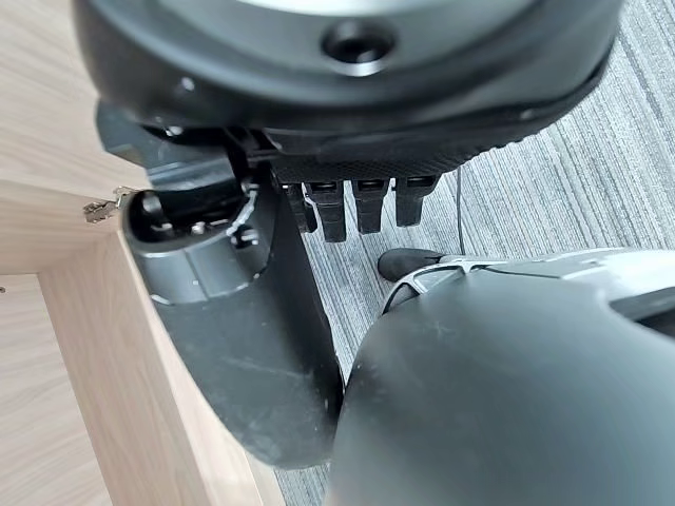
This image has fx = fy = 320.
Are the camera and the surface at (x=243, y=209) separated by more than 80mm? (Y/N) N
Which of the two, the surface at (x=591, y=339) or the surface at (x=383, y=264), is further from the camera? the surface at (x=383, y=264)
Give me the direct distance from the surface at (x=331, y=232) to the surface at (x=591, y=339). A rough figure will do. 104mm
